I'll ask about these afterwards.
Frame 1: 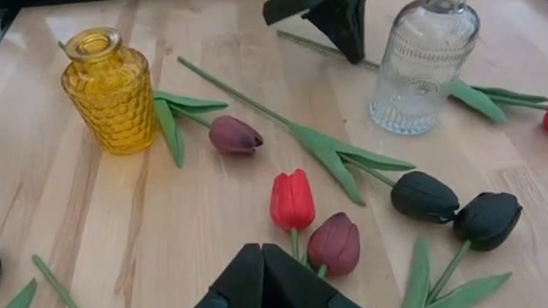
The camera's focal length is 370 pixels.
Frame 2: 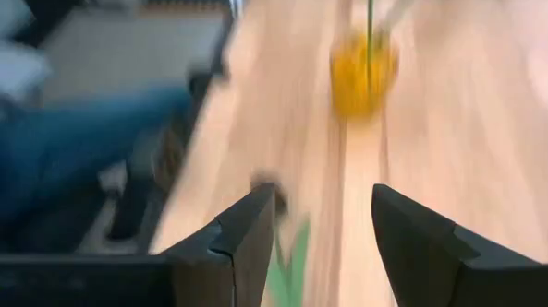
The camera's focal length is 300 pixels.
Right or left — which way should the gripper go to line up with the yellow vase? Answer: Right.
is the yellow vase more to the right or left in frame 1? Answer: Left.
